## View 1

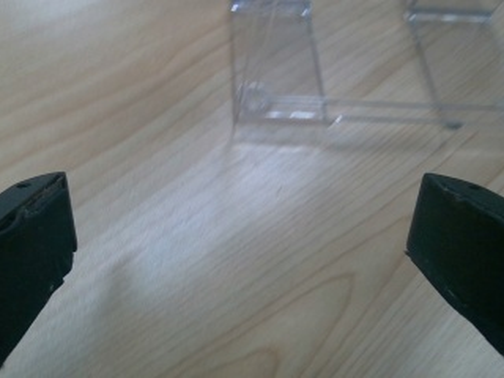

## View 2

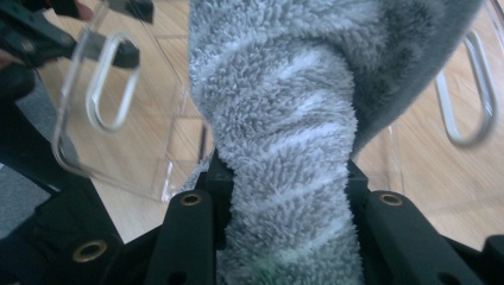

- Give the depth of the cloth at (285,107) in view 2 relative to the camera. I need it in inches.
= 2.9
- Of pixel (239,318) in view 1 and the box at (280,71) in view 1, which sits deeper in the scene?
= box at (280,71) in view 1
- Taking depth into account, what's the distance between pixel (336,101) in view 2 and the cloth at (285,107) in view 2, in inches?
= 0.6
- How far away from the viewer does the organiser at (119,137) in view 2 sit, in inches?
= 11.9
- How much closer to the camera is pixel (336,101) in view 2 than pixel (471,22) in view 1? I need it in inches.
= 5.0
